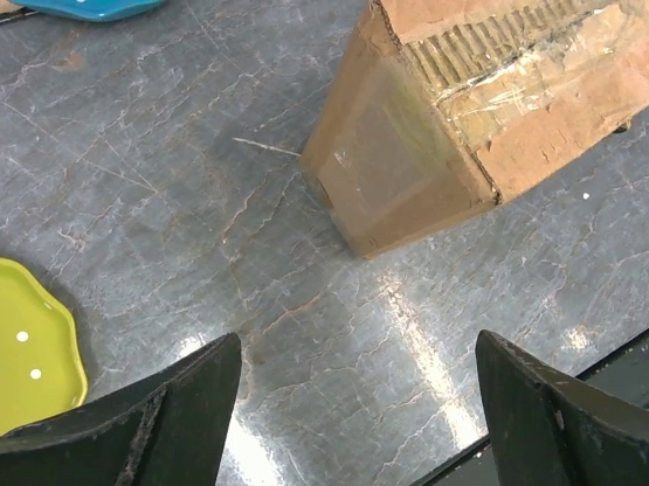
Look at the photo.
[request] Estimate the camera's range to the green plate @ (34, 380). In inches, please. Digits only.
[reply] 12.9
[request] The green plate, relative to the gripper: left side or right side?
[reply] left
